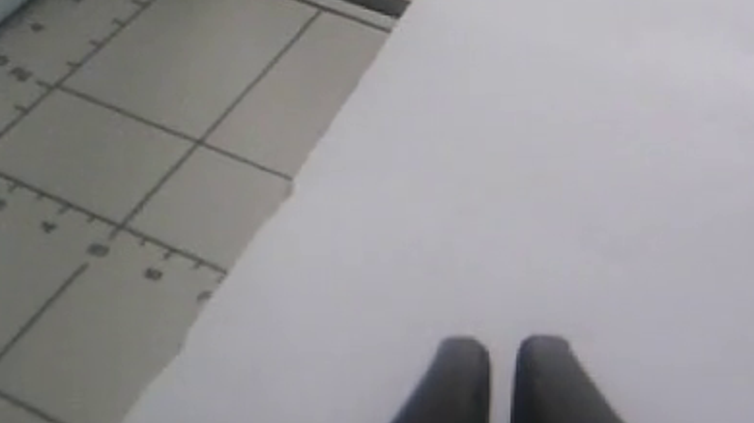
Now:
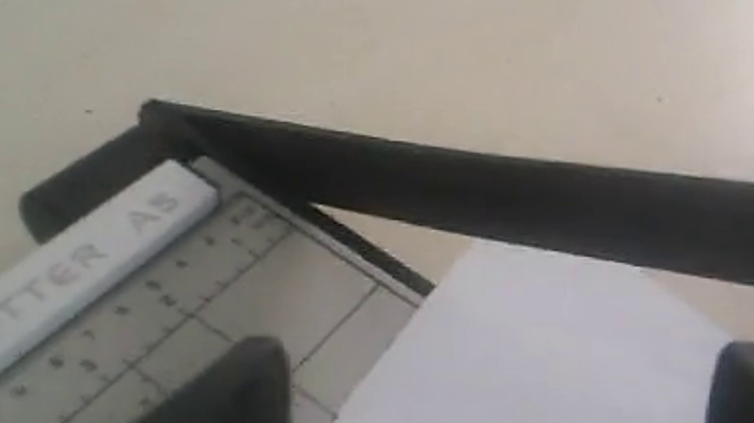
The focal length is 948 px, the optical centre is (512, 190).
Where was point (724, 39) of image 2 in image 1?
out of view
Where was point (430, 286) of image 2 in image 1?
[402, 3]
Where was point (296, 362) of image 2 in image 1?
[215, 119]
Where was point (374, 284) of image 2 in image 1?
[316, 11]
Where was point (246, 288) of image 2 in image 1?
[132, 43]
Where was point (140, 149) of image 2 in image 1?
out of view
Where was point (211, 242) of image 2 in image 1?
out of view
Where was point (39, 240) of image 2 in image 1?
out of view
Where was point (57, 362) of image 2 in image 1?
out of view
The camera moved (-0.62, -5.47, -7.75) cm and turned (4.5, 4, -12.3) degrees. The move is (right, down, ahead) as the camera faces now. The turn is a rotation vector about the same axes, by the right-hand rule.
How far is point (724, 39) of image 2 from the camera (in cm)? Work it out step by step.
Same point in image 1: out of view, so can't triangulate
Estimated depth: about 43.7 cm
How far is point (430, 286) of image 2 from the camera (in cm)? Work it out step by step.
Same point in image 1: (402, 3)
Lens distortion: small
Without the rotation = (402, 3) rotated by (-4.5, -4, 12.3) degrees = (371, 51)
Shift in y = 51 - 286 = -235 px
Pixels from centre = 51 - 190 = -139 px
Depth = (focal length * move down - pixels from centre * move ahead) / shift = (948 * (-5.47) - (-139) * (-7.75)) / (-235) = (-5185.56 - 1077.25) / (-235) = -6262.81 / (-235) = 26.7 cm
